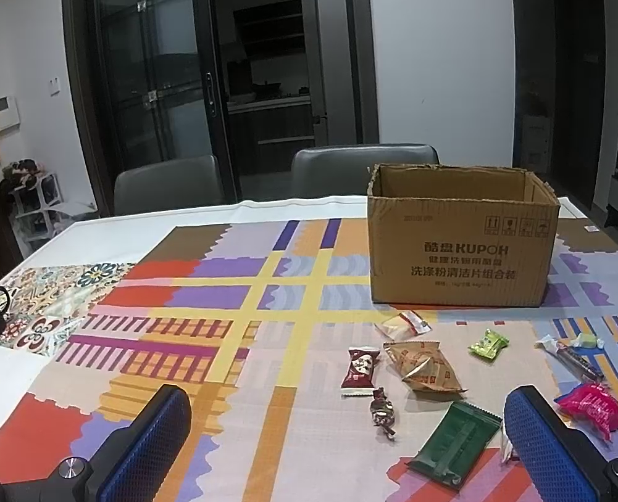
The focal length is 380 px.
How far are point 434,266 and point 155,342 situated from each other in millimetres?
384

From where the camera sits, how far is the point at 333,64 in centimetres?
159.6

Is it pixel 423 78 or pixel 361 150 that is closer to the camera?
pixel 361 150

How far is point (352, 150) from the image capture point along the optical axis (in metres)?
0.925

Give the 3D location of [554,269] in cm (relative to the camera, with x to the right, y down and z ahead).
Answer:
(39.0, 2.3, 51.7)

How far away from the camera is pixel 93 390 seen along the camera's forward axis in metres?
0.407

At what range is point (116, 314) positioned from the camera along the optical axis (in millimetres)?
560

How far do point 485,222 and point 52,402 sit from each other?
0.593 metres

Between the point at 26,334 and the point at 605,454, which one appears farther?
the point at 26,334

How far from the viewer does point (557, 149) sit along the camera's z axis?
298.1 cm

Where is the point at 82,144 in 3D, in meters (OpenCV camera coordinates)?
(-1.270, -0.612, 1.790)

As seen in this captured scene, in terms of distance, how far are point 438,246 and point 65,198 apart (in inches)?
90.19

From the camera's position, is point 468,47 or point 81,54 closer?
point 468,47

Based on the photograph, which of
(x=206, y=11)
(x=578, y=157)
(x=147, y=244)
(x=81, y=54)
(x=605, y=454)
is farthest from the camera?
(x=578, y=157)

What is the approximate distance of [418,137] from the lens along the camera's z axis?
59.76 inches

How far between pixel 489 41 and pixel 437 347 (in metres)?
1.437

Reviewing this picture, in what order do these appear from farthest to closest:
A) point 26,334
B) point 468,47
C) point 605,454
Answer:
1. point 468,47
2. point 26,334
3. point 605,454

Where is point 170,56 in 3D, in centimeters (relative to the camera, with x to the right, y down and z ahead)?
(-70.7, -97.3, 162.9)

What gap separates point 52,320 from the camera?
57.1cm

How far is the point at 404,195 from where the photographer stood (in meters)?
0.561

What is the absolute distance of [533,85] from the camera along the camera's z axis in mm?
3003

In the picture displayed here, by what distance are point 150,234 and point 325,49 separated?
1237 millimetres

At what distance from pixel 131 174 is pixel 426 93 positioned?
116.0 centimetres
